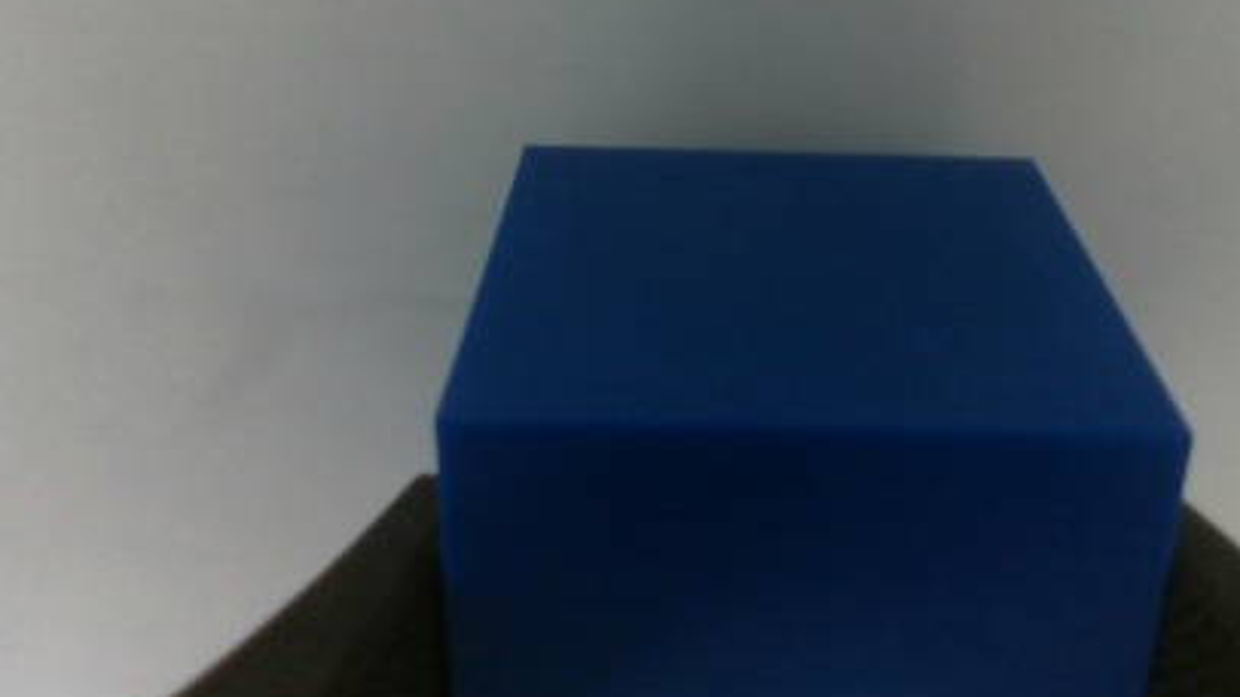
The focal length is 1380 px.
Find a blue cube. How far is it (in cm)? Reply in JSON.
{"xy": [798, 401], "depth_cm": 10.0}
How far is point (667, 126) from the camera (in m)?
0.166
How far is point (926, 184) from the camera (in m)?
0.139
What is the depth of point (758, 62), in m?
0.162
